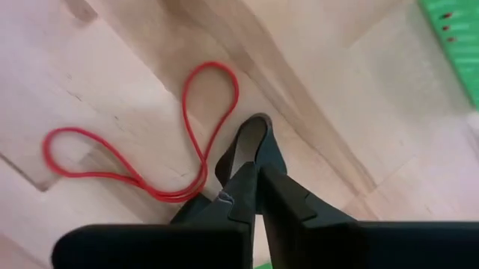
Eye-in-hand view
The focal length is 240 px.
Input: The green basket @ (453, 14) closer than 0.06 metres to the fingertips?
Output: Nope
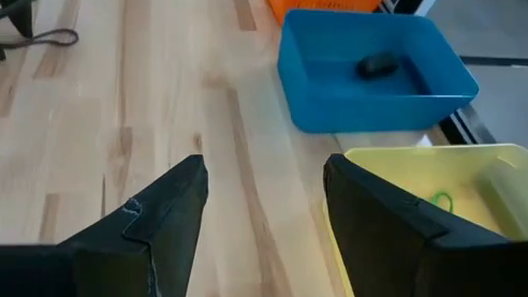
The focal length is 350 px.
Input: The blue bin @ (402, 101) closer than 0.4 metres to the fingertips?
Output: Yep
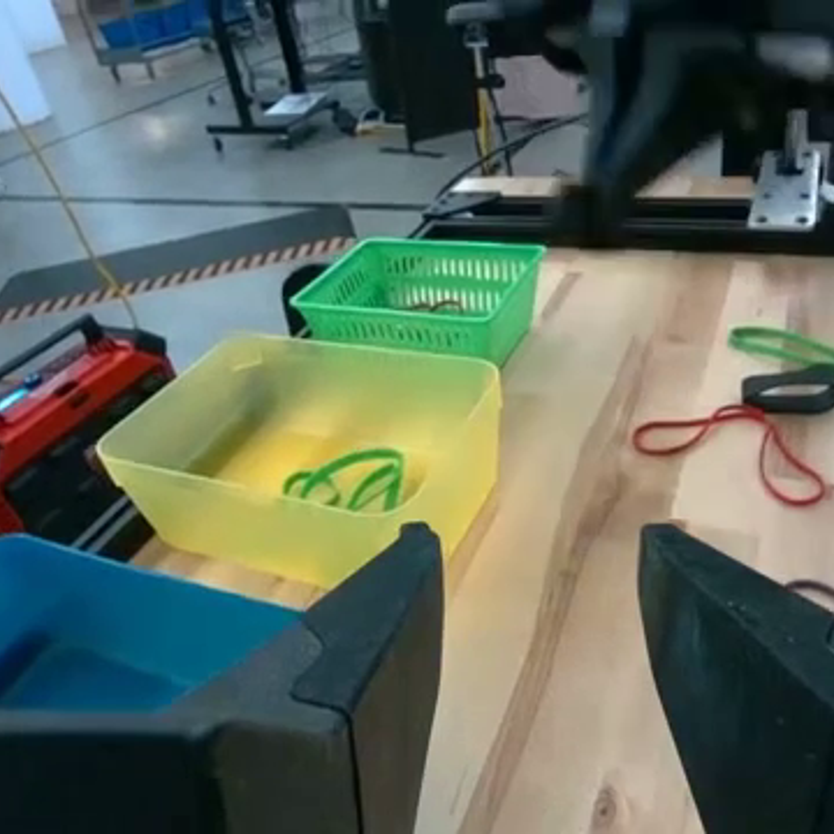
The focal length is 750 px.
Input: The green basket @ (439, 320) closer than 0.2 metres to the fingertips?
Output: Nope
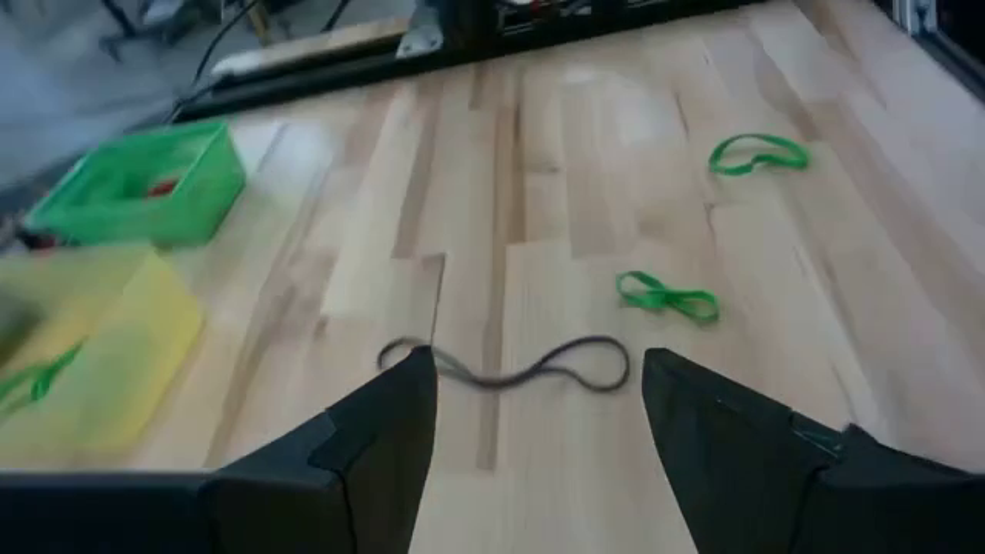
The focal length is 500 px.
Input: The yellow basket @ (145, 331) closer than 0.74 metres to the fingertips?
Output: Yep
